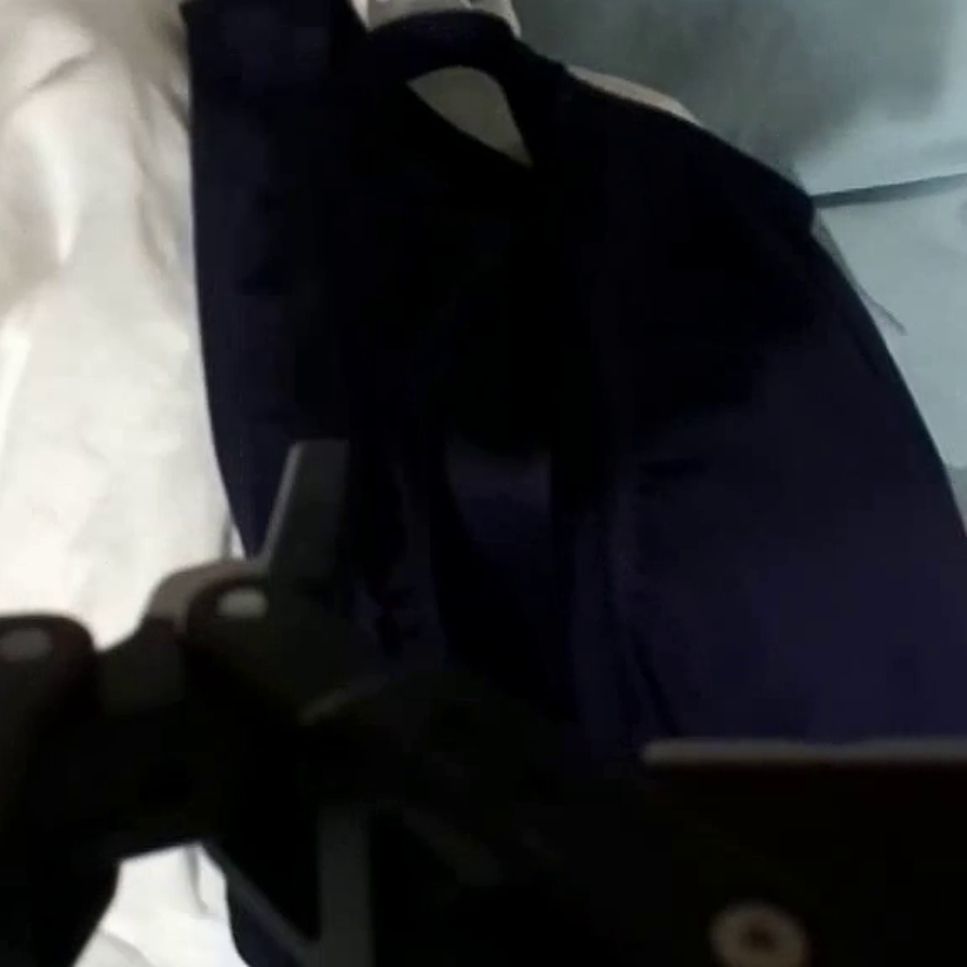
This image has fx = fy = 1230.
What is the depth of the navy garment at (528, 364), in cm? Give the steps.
True size ~ 15.9 cm
Edge pixels: (206, 368), (889, 360)
Apparent size = sqrt((889 - 206)**2 + (368 - 360)**2) = 683 px
Distance from the camera = focal length * true size / apparent size = 1230 * 15.9 / 683 = 28.6 cm
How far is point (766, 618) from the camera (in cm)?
26.3
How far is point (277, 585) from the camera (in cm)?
12.0
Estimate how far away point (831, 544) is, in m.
0.272
